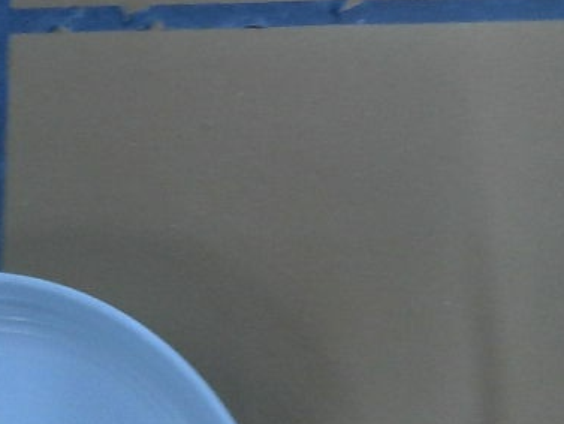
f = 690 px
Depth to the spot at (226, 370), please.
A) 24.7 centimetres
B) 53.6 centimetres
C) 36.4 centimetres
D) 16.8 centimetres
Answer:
A
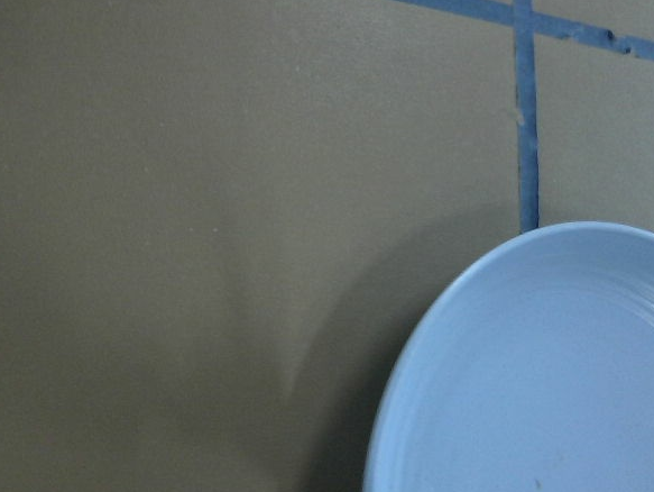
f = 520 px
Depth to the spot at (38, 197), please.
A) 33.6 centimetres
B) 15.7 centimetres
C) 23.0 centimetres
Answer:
B
